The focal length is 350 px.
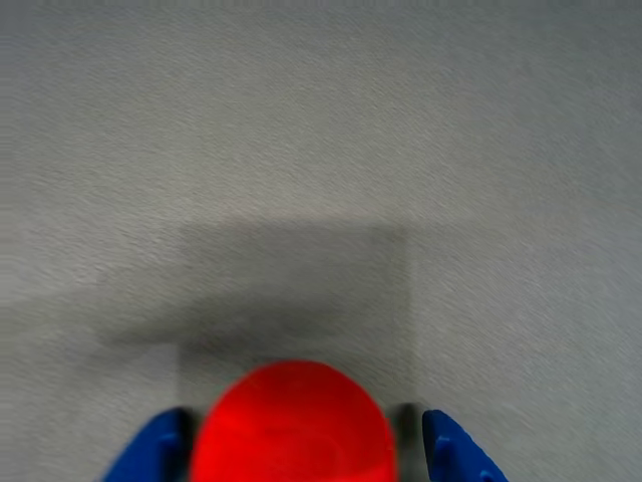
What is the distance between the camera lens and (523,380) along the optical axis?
0.383ft

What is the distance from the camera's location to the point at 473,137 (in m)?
0.128

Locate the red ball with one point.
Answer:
(293, 426)

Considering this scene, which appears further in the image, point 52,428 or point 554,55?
point 554,55

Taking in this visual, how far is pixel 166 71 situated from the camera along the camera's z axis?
118 mm

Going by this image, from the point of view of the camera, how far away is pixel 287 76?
0.404 ft

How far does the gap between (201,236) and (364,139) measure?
0.065 meters

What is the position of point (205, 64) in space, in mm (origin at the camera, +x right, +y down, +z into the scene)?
(-39, -62, 120)

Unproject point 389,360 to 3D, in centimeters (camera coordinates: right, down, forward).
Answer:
(2.3, 3.7, 11.3)

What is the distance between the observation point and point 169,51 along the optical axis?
0.392 feet

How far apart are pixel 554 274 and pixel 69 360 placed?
0.523 ft

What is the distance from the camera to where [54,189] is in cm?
10.8

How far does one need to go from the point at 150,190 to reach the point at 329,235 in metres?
0.059

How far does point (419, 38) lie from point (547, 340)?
0.389 ft

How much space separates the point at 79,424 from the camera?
10.0 centimetres

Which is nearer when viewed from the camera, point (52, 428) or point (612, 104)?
point (52, 428)

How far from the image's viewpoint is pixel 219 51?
0.399ft
